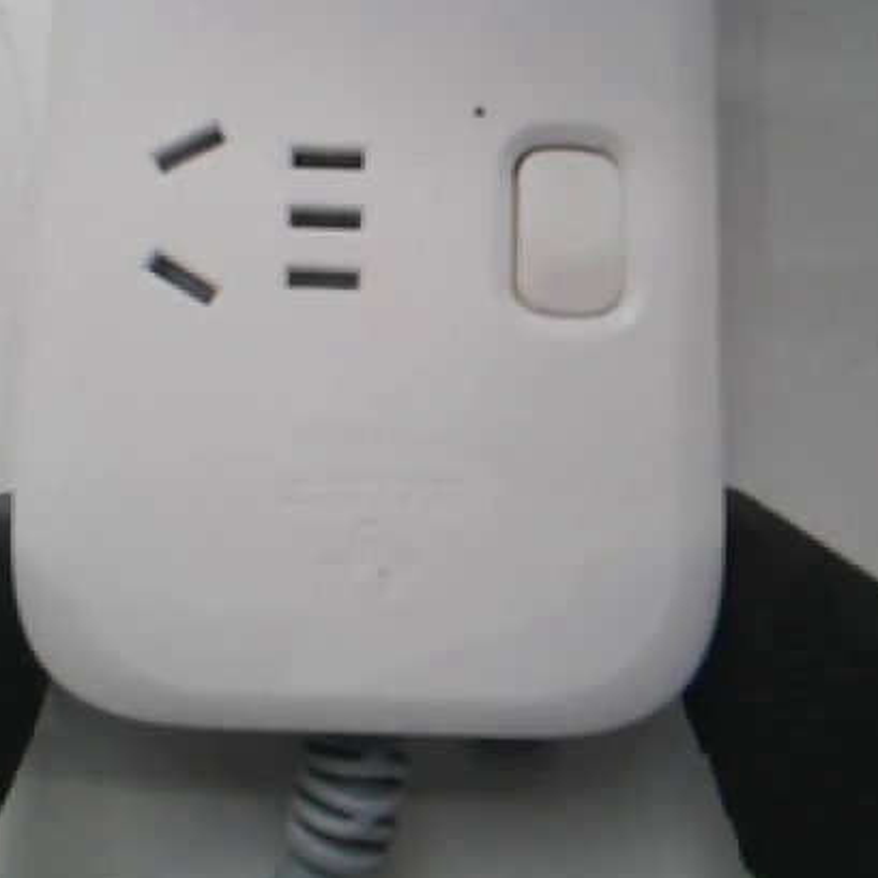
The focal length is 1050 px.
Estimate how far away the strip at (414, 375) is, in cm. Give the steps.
Physical size ≈ 6.9 cm
Endpoints: (22, 375), (720, 375)
Apparent size = 720 - 22 = 698 px
Depth = focal length × physical size / apparent size = 1050 × 6.9 / 698 = 10.4 cm
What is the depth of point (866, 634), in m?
0.085
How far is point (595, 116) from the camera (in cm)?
10.8
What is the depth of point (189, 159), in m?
0.105
